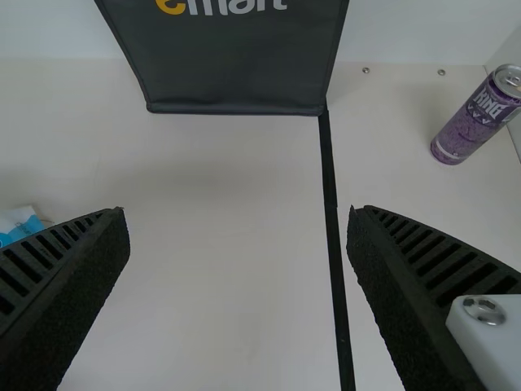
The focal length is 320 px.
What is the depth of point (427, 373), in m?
0.063
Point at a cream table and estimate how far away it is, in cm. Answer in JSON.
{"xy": [212, 285], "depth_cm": 41.8}
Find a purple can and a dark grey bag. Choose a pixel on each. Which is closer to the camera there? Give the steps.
Purple can: pixel (476, 119), depth ≈ 40.9 cm
Dark grey bag: pixel (237, 73), depth ≈ 47.0 cm
Comparison: 40.9 < 47.0
Answer: purple can
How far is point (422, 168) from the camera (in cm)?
50.0
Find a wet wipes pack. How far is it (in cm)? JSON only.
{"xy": [22, 230], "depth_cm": 44.4}
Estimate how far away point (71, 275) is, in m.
0.078
